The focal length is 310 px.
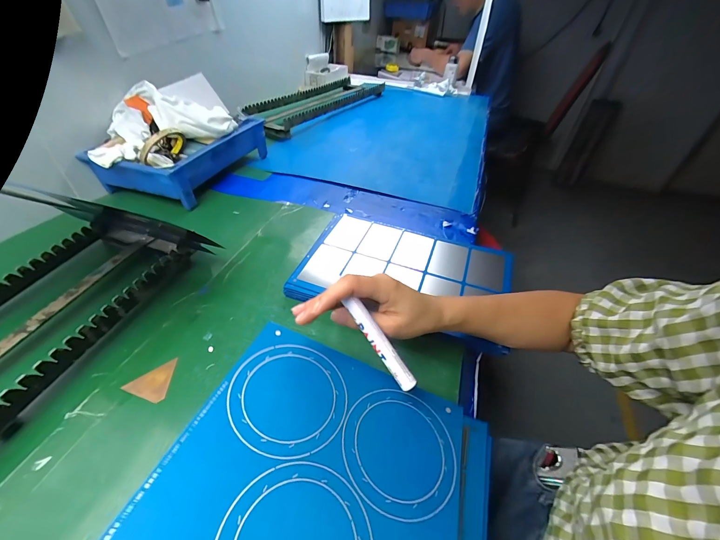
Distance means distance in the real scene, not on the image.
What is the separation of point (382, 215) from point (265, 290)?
26.7cm

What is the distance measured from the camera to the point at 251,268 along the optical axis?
18.49 inches

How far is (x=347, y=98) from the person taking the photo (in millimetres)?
1027

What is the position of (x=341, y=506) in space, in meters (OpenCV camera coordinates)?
(-0.013, 0.169, 0.221)

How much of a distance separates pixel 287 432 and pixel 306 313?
0.097 meters

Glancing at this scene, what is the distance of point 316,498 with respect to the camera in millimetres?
221

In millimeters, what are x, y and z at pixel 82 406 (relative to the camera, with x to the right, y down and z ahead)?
(-281, 139, 315)

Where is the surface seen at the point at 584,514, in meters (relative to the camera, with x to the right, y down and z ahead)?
(0.166, 0.181, 0.229)

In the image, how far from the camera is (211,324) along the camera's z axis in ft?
1.290

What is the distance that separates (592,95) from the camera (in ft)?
6.899

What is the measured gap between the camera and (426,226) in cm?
58.1

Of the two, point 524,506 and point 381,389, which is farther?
point 524,506

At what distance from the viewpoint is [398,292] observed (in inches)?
11.26

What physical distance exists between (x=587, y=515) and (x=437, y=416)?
0.121 metres

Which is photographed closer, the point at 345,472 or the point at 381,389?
the point at 345,472

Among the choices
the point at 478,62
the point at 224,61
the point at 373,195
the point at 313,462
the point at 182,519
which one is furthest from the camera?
the point at 478,62

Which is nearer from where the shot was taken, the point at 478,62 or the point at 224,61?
the point at 224,61

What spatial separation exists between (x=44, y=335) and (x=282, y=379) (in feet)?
1.014

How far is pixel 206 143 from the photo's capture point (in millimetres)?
624

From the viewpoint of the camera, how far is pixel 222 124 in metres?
0.612

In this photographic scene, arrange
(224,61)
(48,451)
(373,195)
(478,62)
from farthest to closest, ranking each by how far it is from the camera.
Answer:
1. (478,62)
2. (224,61)
3. (373,195)
4. (48,451)

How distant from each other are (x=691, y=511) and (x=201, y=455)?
298 mm

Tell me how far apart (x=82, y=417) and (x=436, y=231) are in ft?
1.763
